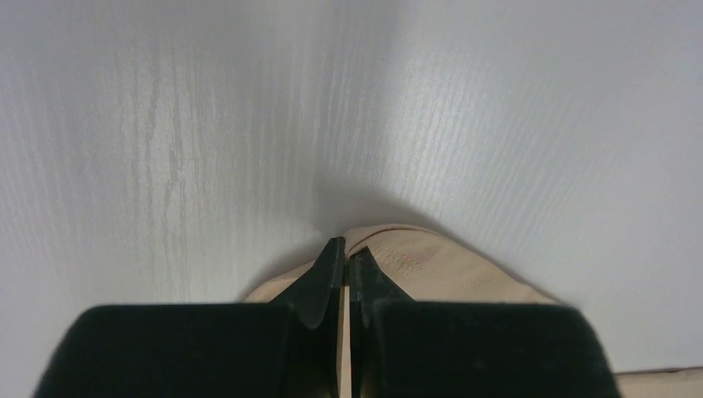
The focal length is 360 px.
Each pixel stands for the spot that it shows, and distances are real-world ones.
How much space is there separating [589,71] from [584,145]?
0.102 ft

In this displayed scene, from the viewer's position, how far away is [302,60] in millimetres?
116

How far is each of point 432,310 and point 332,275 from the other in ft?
0.22

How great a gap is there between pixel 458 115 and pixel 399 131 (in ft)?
0.07

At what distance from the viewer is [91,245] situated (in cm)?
14.1

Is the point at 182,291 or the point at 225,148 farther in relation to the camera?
the point at 182,291

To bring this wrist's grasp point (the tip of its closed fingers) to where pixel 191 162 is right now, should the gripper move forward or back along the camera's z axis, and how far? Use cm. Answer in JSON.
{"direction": "back", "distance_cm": 2.1}

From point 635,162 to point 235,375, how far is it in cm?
18.6

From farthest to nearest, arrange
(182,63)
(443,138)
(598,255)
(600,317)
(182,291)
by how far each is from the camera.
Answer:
(600,317), (598,255), (182,291), (443,138), (182,63)

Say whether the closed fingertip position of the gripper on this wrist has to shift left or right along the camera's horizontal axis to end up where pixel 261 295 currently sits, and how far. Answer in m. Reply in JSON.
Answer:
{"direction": "left", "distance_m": 0.037}

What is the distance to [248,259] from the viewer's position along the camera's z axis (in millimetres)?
155

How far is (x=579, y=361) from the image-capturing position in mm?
30

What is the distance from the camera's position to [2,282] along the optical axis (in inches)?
5.71

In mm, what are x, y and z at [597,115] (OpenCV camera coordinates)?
(97, -33, 140)

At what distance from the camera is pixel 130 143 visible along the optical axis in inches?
4.80

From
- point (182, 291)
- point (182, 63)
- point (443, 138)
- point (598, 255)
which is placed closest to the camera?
point (182, 63)

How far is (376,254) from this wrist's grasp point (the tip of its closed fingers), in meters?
0.01

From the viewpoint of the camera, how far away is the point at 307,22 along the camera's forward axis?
110mm

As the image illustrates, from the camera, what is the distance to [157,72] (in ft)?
0.37

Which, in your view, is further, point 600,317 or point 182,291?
point 600,317

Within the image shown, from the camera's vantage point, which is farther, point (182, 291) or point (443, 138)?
point (182, 291)

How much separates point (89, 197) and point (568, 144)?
0.614 ft

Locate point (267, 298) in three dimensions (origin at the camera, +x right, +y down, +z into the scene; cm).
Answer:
(-3.8, 4.5, 16.1)

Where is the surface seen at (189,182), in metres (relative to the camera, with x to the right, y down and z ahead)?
(-0.060, -0.007, 0.133)

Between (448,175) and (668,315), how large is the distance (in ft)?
0.64

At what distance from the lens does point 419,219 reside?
15.5 centimetres

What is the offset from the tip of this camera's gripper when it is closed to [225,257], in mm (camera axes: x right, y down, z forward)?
(-50, 6, 3)
